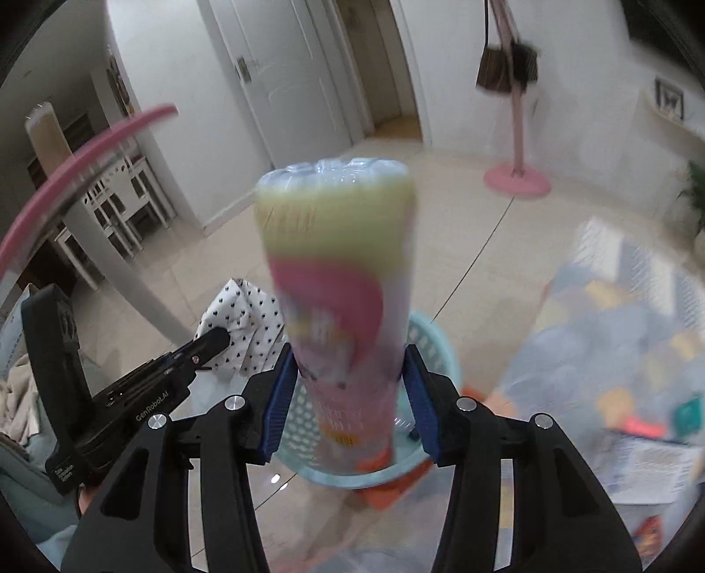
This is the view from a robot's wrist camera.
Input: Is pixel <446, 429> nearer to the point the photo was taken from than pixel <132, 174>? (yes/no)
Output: yes
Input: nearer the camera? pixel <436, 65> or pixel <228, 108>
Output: pixel <436, 65>
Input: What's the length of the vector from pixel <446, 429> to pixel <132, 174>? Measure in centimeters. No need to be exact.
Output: 296 cm
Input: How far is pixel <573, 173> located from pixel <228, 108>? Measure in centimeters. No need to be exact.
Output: 210 cm
